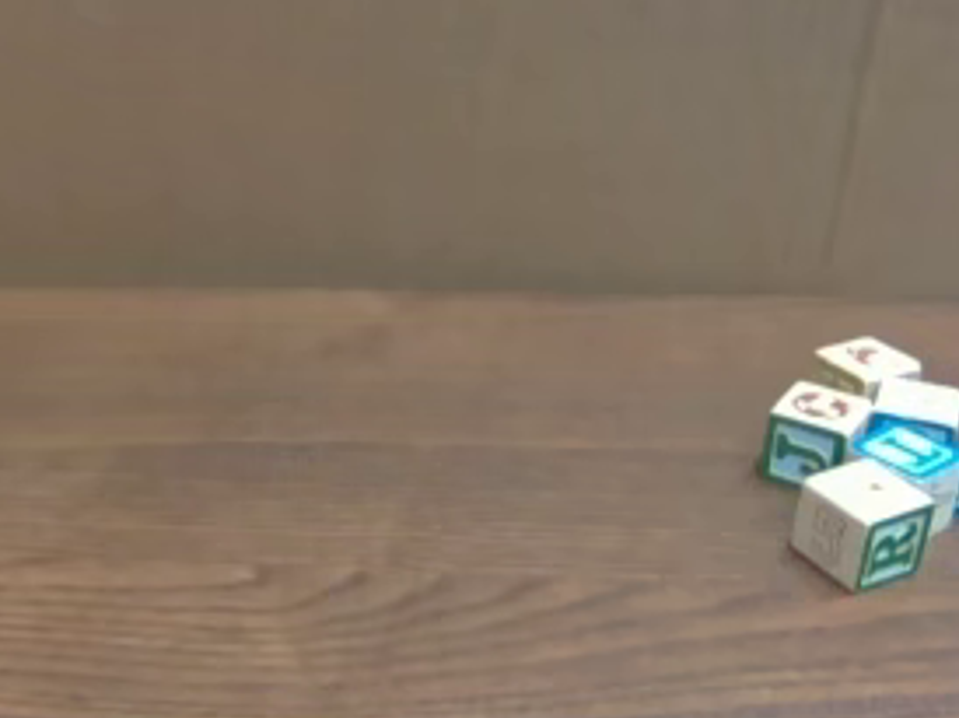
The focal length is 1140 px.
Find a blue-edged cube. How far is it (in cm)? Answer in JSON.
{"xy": [901, 450], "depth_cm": 40.5}
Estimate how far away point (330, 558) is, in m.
0.416
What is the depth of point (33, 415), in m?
0.520
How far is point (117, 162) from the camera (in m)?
0.640
